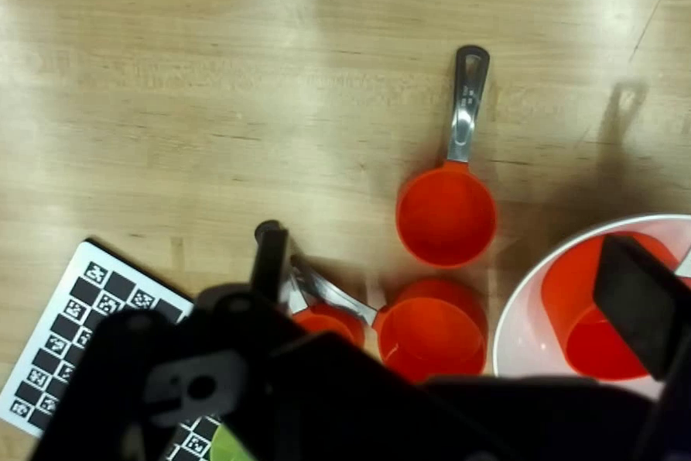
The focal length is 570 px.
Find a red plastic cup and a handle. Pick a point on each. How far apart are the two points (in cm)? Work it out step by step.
Red plastic cup: at (446, 207), depth ≈ 35.9 cm
Handle: at (470, 56), depth ≈ 34.6 cm
Offset in the image plane ≈ 9.3 cm
Depth offset = 35.9 - 34.6 = 1.3 cm
Total distance = √(offset in the image plane² + depth offset²) = √(9.3² + 1.3²) = 9.4 cm
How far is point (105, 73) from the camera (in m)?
0.375
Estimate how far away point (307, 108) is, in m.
0.369
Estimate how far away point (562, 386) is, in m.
0.095
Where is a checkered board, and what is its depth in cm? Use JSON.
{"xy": [103, 287], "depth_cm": 42.7}
